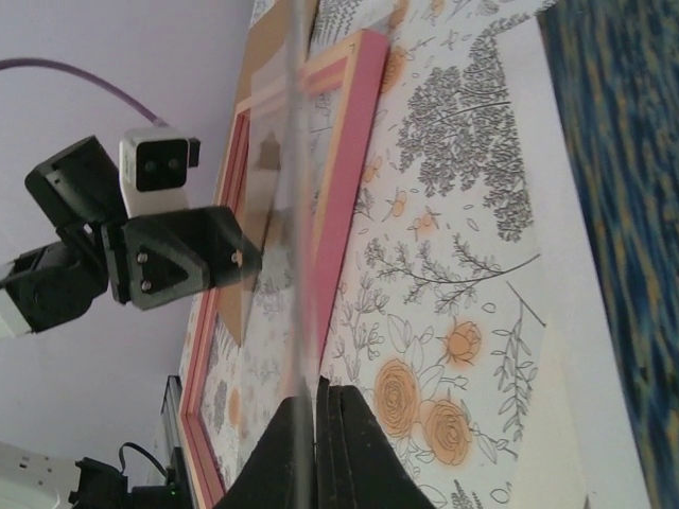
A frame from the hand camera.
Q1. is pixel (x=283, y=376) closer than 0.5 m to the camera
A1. yes

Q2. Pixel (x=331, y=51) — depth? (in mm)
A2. roughly 344 mm

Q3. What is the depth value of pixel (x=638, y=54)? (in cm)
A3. roughly 15.6 cm

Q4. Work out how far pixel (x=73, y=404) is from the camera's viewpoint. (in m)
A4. roughly 0.791 m

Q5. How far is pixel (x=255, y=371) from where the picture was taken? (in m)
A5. roughly 0.435 m

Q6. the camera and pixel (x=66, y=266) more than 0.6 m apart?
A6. no

